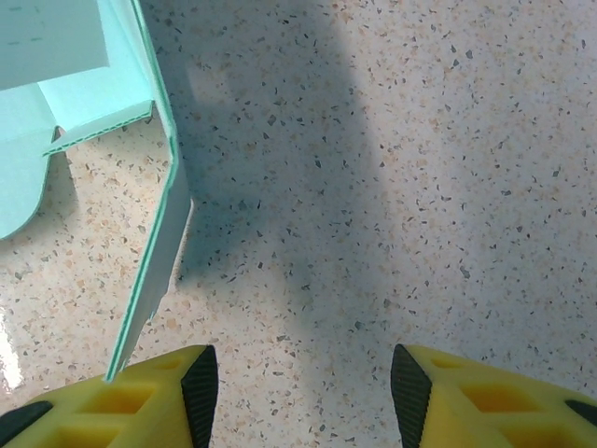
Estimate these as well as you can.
1. Estimate the distance that separates the surface at (423, 390) and the surface at (504, 313). I need it in inches.
5.7
2. Which lies at the greater depth: the surface at (423, 390) or the surface at (512, 83)?
surface at (512, 83)
3. Let me know the depth of the surface at (516, 342). I need it in inches.
7.5
